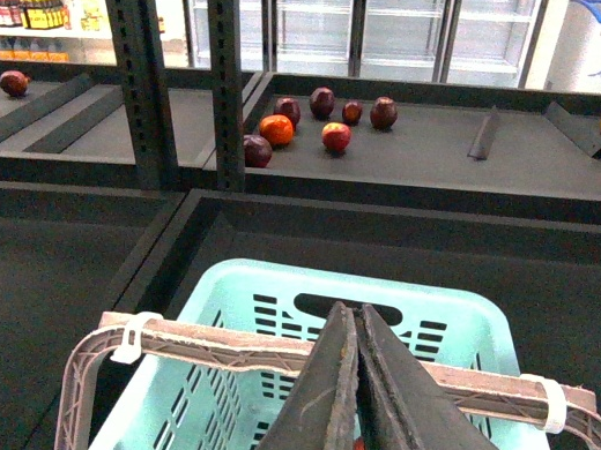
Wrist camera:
point-to-point distance the handle at pixel (229, 345)–the spot at pixel (371, 117) (inches)	49.0
depth margin the spot at pixel (540, 413) over the spot at pixel (326, 412) (inches)	5.8
distance from camera to the spot at pixel (264, 107) (inches)	57.3
the handle at pixel (229, 345) camera depth (inches)	9.5
